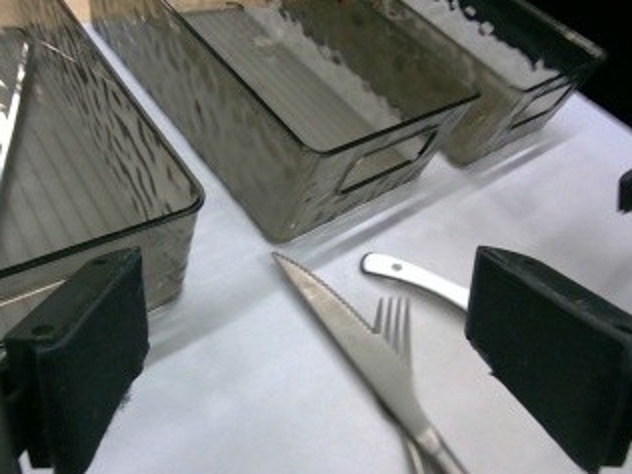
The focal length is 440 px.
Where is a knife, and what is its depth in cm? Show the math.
Position in the image: (385, 373)
Endpoints: (360, 374), (391, 350)
Size in pixels = sqrt((391 - 360)^2 + (374 - 350)^2) = 39 px
Real size ≈ 2.1 cm
Distance from the camera = focal length * real size / size in pixels = 440 * 2.1 / 39 = 23.7 cm
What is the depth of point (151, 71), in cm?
29.8
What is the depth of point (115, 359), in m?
0.08
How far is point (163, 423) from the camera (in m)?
0.19
